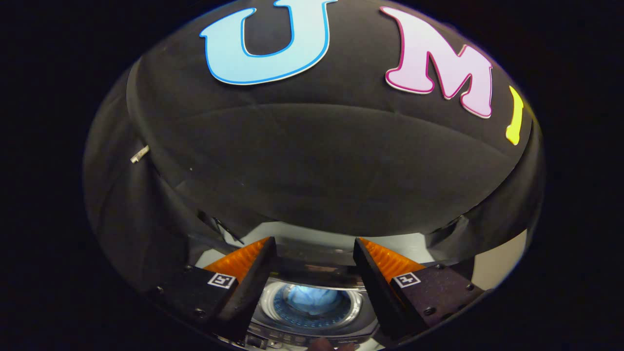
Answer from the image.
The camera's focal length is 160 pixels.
Measured from the camera, the spot at pixel <437, 113> is 27 centimeters away.
Measured from the camera, the spot at pixel <258, 116> is 35 centimeters away.
Measured from the camera, the spot at pixel <429, 196> is 49 centimeters away.
